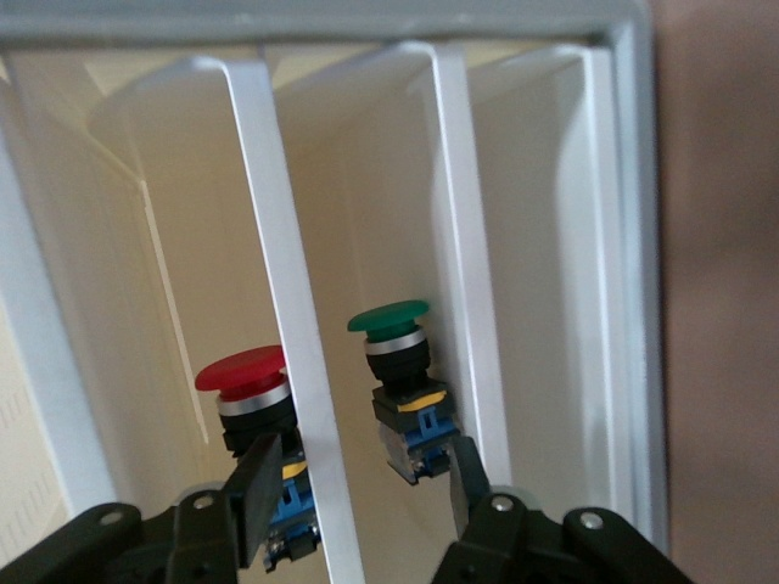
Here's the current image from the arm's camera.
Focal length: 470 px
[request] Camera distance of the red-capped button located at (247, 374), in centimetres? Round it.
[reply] 17 centimetres from the camera.
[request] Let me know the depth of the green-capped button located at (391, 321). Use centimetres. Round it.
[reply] 21 centimetres.
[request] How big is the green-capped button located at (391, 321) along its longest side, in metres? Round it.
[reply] Roughly 0.03 metres at its longest.
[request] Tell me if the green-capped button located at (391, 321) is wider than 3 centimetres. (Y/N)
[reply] N
